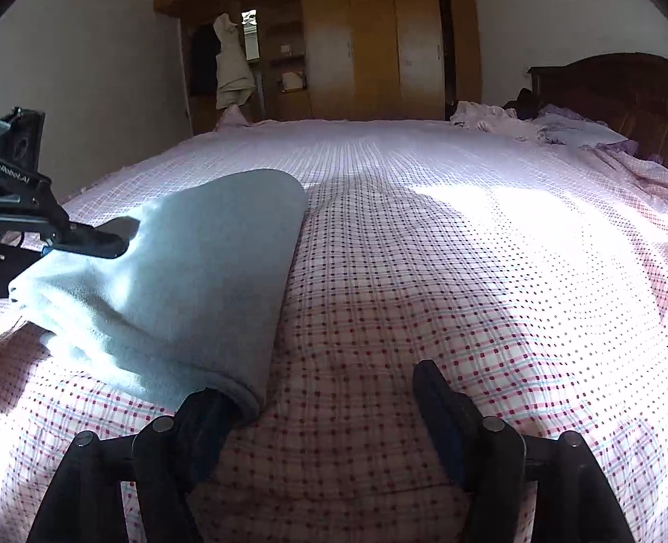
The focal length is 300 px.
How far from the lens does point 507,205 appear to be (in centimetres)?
27.8

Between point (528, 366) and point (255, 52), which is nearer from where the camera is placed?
point (528, 366)

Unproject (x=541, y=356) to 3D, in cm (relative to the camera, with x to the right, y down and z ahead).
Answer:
(10.0, 3.9, 11.4)

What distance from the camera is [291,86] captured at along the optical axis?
2.601m

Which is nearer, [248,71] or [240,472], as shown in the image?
[240,472]

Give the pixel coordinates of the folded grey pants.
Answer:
[176, 292]

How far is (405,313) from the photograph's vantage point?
15.0cm

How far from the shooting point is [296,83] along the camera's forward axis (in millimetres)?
2578

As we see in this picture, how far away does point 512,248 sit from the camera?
0.199 metres

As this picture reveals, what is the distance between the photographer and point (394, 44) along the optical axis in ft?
7.212

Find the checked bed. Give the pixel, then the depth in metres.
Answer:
(476, 301), 0.152 metres

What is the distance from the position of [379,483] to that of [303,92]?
10.383 feet

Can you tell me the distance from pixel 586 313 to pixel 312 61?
3.044 m

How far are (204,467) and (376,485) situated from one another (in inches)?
2.17

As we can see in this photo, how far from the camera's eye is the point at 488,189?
32.2cm

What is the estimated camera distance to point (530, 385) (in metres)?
0.103

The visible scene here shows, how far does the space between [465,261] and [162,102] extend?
349.3cm

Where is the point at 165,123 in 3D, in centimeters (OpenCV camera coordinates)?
(-180.4, -163.8, 257.3)

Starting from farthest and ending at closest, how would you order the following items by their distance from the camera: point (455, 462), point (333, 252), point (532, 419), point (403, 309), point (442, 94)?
point (442, 94) → point (333, 252) → point (403, 309) → point (532, 419) → point (455, 462)
